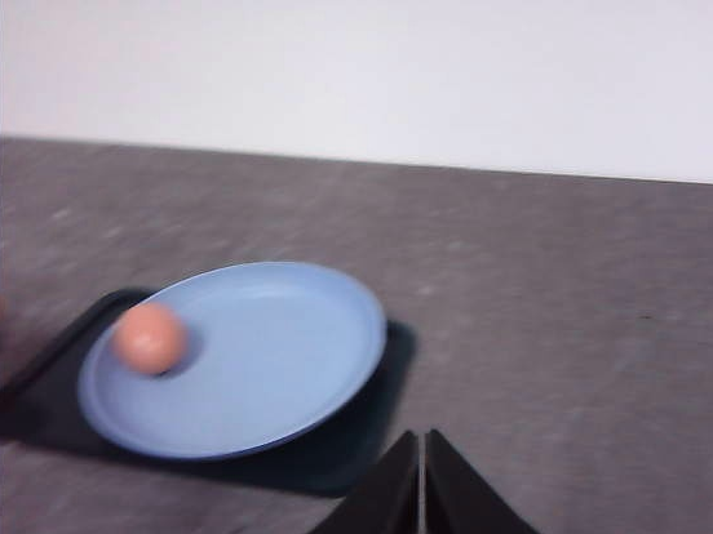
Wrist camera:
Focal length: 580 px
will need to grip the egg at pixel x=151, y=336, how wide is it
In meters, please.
0.051 metres.
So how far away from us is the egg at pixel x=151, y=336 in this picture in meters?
0.399 metres.
